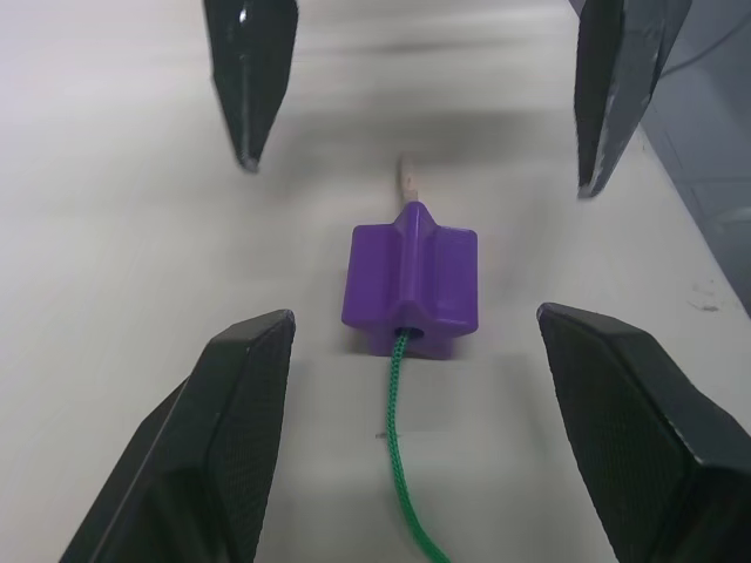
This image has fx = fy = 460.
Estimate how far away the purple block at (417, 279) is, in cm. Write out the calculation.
Actual span: about 2.9 cm
Endpoints: (347, 275), (476, 283)
Apparent span = sqrt((476 - 347)^2 + (283 - 275)^2) = 129 px
Distance = focal length * actual span / apparent span = 460 * 2.9 / 129 = 10.3 cm
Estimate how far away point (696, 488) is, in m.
0.06
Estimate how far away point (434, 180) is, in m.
0.15
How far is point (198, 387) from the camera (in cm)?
6.5
